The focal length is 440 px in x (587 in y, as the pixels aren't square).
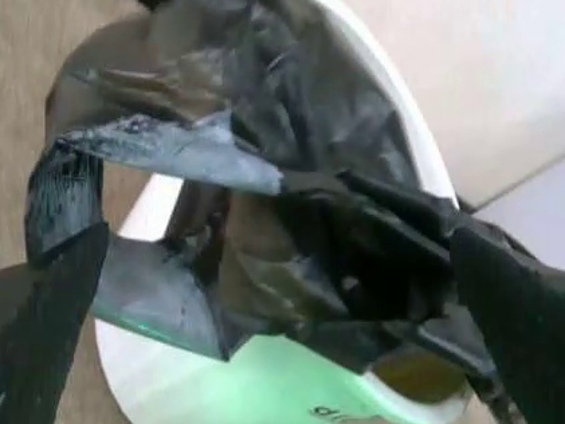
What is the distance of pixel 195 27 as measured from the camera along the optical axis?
165 millimetres

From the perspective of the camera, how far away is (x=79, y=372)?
1.253ft

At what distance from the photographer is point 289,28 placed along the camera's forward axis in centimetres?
18.9

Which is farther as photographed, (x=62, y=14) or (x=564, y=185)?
(x=564, y=185)

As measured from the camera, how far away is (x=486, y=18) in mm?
731

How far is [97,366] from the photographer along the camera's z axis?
15.57 inches

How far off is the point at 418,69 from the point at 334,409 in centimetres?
62.9

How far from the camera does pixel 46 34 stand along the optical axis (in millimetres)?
486

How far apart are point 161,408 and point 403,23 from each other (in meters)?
0.58

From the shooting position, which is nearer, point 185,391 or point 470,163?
point 185,391

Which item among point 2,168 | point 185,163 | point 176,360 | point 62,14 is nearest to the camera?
point 185,163

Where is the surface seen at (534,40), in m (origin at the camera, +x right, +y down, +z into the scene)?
(0.427, -0.217, 0.779)

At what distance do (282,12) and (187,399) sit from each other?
23.7 cm

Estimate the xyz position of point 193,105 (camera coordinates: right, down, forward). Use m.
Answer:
(-0.029, -0.026, 0.141)

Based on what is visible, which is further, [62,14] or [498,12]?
[498,12]

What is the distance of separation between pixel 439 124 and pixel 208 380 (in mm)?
732

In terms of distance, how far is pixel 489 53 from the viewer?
0.79 meters

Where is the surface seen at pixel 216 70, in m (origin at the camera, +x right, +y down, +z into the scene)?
(-0.024, -0.039, 0.159)

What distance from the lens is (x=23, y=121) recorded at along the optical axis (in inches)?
17.05

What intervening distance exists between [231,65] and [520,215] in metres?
1.08

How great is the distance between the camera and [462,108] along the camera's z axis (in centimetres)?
88.2

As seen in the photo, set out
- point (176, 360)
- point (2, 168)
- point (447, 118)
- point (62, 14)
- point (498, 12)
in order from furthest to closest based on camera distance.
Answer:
point (447, 118), point (498, 12), point (62, 14), point (2, 168), point (176, 360)

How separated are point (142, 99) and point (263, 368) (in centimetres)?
18.3
